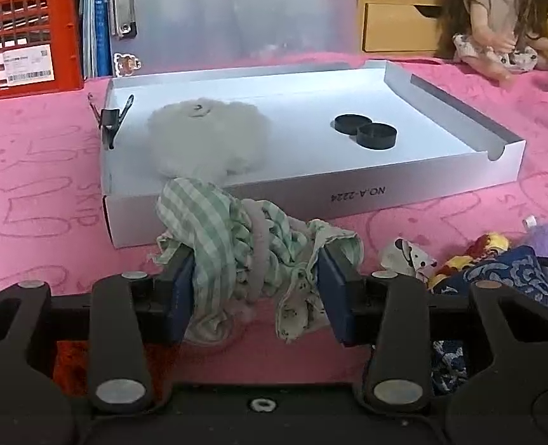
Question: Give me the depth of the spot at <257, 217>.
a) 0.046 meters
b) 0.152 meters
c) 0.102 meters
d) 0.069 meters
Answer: b

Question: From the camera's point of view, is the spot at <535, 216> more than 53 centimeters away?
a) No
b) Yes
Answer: a

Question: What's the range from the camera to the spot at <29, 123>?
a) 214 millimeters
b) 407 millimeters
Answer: b

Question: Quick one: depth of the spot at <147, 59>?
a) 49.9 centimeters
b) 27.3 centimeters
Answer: a

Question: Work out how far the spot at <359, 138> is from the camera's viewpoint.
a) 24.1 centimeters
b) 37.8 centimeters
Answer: b

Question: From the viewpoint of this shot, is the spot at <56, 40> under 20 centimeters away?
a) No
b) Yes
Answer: a

